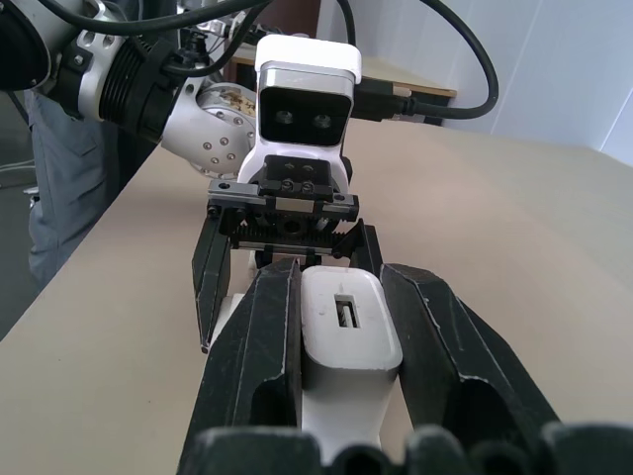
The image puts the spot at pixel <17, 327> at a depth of 18.2 cm.
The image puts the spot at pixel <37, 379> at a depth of 16.0 cm.
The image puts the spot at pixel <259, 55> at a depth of 16.8 cm.
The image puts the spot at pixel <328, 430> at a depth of 8.9 cm.
